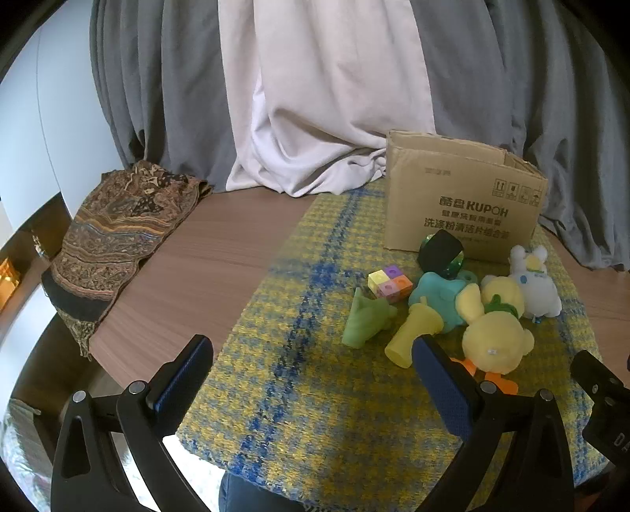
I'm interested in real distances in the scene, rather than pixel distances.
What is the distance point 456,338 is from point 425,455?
0.131 m

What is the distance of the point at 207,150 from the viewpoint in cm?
62.8

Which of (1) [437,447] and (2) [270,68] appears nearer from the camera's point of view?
(1) [437,447]

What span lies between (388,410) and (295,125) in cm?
50.3

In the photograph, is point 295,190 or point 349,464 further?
point 295,190

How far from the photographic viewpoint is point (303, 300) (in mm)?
292

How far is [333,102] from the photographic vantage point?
0.410 m

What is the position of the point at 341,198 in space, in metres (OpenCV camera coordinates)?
(0.062, -0.143, 0.489)

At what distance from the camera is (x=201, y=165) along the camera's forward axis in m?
0.654

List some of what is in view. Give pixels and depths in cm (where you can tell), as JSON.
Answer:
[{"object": "yellow cup", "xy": [413, 334]}, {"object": "round wooden table", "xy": [196, 260], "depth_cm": 39.2}, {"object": "folded patterned cloth", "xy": [118, 240], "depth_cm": 45.2}, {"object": "yellow-blue woven mat", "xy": [315, 393], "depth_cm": 20.3}, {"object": "teal plush", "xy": [441, 295], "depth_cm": 24.1}, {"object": "brown cardboard box", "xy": [465, 197], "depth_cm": 25.2}]

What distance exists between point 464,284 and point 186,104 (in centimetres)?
76.0

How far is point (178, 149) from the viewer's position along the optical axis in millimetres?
593

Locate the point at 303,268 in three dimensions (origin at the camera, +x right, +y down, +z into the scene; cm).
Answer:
(-1.2, 0.1, 33.7)

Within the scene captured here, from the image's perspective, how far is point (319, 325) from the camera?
0.263m

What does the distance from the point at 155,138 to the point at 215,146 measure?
9.18 inches

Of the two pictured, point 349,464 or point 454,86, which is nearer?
point 349,464

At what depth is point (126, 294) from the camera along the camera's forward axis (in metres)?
0.342

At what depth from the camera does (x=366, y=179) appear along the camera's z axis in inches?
20.75
